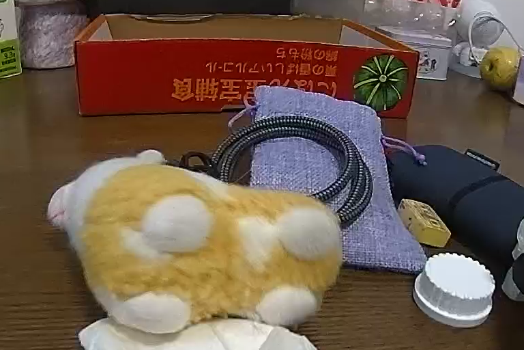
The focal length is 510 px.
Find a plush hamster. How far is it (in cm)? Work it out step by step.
Location: (173, 249)
Endpoints: (166, 332), (211, 178)
Apparent size = √((211 − 166)² + (332 − 178)²) = 160 px
True size ≈ 5.7 cm
Depth = focal length × true size ÷ apparent size = 510 × 5.7 ÷ 160 = 18.2 cm
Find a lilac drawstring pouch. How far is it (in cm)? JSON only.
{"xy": [302, 165], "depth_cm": 27.5}
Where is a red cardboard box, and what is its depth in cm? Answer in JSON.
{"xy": [135, 63], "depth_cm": 42.9}
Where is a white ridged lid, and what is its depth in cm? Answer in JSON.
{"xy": [454, 289], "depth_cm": 21.5}
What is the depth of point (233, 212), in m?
0.177
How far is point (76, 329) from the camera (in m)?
0.213
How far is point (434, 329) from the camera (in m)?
0.215
